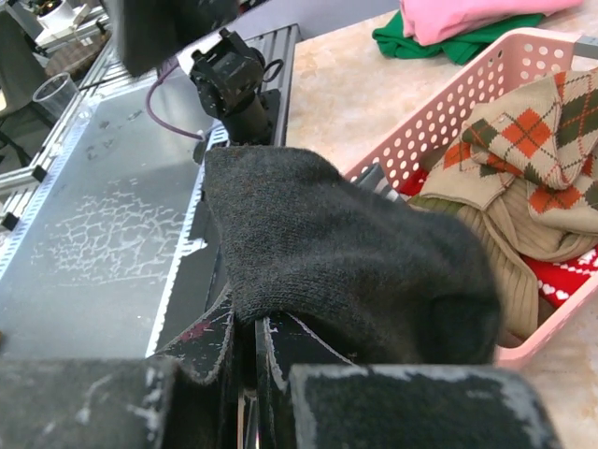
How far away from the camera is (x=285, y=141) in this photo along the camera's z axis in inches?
23.11

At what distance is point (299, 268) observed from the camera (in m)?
0.107

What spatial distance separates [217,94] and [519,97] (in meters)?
0.326

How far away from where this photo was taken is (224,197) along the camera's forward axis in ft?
0.420

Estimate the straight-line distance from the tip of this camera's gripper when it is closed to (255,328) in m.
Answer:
0.050

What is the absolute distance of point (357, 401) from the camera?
32 millimetres

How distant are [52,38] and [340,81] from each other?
121.9 centimetres

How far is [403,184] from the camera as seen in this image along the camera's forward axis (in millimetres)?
443

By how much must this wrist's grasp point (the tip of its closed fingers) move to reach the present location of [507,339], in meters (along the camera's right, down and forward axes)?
(0.168, 0.062, 0.157)

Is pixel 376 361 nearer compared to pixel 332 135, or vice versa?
pixel 376 361

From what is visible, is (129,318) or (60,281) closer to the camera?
(129,318)

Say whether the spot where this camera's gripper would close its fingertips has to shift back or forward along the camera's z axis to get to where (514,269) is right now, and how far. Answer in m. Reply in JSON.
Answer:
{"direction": "forward", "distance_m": 0.195}

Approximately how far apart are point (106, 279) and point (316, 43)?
523mm

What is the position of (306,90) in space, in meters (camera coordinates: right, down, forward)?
(0.011, -0.211, 0.642)

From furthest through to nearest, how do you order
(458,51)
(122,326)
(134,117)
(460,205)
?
1. (134,117)
2. (458,51)
3. (122,326)
4. (460,205)

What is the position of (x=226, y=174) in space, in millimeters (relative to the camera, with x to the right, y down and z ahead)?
(-24, -17, 134)

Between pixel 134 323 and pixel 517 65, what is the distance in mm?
513

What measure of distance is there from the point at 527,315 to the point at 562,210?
0.088 meters

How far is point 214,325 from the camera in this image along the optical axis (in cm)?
9.3

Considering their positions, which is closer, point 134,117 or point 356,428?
point 356,428

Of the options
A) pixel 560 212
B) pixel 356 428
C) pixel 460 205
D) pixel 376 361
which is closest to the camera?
pixel 356 428

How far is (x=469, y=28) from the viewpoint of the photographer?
0.536 meters

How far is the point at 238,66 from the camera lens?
1.617 ft

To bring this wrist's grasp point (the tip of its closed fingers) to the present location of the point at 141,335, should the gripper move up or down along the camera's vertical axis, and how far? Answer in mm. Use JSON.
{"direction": "down", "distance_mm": 106}

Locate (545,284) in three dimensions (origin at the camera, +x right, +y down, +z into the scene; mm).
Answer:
(191, 47, 330)

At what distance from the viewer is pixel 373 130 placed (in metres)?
0.536

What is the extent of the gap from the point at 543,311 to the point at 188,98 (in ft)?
2.142
